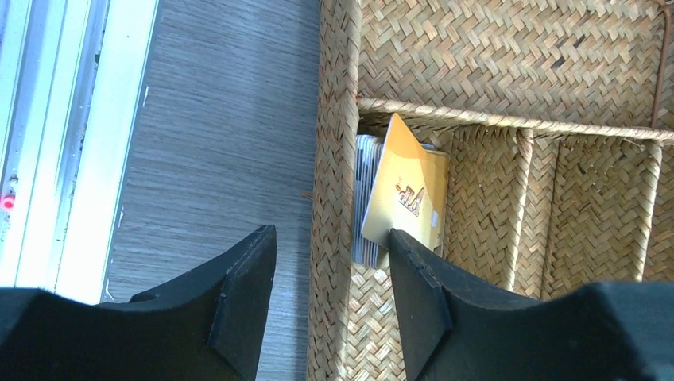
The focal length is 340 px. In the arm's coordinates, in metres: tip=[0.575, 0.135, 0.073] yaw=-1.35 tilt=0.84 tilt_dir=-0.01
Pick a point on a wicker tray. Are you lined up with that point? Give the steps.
Wicker tray: at (560, 192)
Where the gripper would land if it went straight down: (329, 233)
Gap right in the image ≈ 0.171 m
Gap up in the image ≈ 0.014 m
Image right, in the arm's axes = (cos(yaw), sin(yaw)) = (cos(-1.35), sin(-1.35)) = (0.219, -0.976)
Image up, in the arm's axes = (-sin(yaw), cos(yaw)) = (0.976, 0.219)
Move = gap right · image right + gap up · image up = 0.171 · (0.219, -0.976) + 0.014 · (0.976, 0.219) = (0.051, -0.164) m
Goal = tip + move = (0.575, 0.135) + (0.051, -0.164) = (0.626, -0.029) m
Distance to move = √(0.051² + (-0.164)²) = 0.172 m
Lined up (within 0.02 m)? 0.172 ≥ 0.02, so no
